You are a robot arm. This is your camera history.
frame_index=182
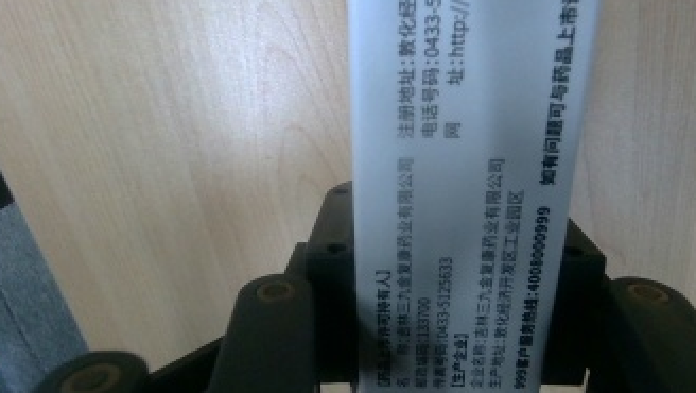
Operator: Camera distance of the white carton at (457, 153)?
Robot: 6.3cm
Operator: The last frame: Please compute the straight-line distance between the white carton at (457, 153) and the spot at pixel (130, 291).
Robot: 20.2cm
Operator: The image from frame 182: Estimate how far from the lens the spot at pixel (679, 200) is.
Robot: 17.8cm
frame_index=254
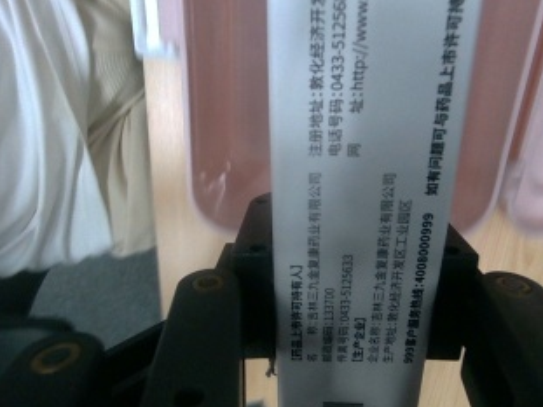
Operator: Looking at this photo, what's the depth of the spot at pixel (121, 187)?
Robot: 36.8cm
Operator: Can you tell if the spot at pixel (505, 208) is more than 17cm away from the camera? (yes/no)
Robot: yes
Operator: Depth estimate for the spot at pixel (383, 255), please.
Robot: 6.9cm
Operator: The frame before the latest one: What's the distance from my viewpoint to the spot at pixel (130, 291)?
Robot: 22.2cm
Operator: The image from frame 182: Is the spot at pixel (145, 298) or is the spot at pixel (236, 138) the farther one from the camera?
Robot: the spot at pixel (145, 298)
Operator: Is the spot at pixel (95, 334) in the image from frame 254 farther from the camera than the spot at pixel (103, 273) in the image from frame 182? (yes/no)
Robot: yes
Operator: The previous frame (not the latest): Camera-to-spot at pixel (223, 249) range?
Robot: 20.8cm
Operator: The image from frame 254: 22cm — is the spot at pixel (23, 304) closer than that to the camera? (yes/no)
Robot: no
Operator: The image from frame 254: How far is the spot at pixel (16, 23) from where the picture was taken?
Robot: 28.2cm
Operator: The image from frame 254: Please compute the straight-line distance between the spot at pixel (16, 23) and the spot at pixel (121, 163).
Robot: 12.9cm
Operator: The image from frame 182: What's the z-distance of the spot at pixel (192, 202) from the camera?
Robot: 20.1cm
